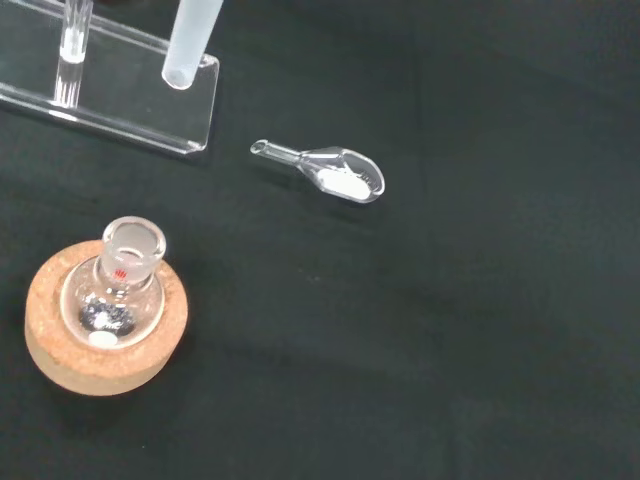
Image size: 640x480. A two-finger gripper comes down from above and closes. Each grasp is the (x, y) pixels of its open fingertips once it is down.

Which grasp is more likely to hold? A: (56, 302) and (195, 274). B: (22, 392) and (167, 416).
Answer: A

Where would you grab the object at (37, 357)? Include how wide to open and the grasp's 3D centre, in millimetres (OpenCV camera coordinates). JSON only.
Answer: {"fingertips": [[39, 258], [194, 305]], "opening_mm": 73, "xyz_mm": [-96, 20, 291]}

